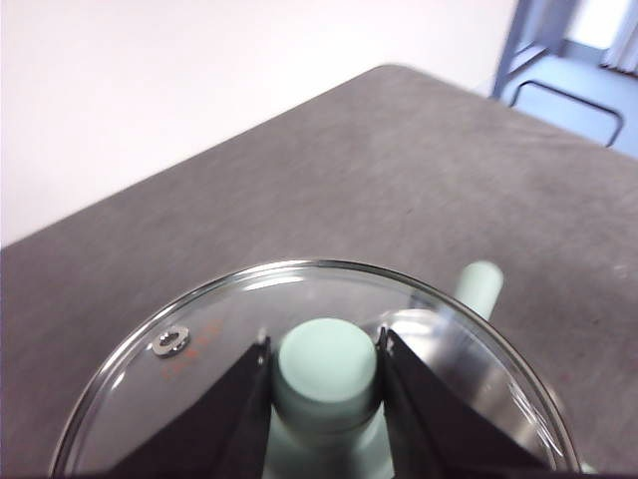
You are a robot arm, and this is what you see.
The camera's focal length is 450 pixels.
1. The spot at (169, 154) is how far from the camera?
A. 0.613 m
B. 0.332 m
A
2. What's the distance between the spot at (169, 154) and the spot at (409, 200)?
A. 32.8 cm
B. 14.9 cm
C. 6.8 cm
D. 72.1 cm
A
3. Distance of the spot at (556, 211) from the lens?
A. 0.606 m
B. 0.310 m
A
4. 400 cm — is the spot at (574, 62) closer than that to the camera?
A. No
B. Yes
B
